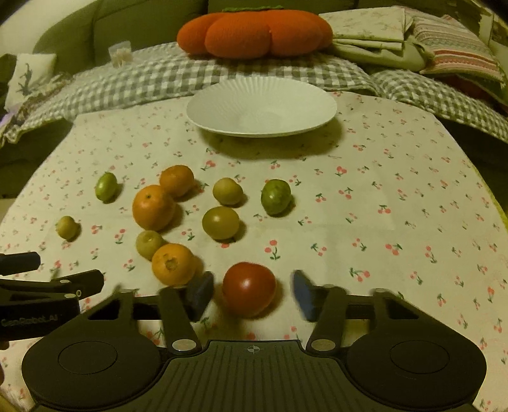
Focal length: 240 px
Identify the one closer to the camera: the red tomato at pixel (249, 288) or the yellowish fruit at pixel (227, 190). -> red tomato
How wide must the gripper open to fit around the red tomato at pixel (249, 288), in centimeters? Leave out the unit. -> 3.7
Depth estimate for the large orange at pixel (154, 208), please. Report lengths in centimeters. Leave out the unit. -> 19.3
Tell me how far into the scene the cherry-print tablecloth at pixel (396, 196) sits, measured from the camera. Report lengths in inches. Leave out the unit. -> 9.1
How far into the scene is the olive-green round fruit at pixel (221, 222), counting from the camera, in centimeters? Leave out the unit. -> 19.4
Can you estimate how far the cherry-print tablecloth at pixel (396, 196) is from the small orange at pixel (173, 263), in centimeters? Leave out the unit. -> 23.4
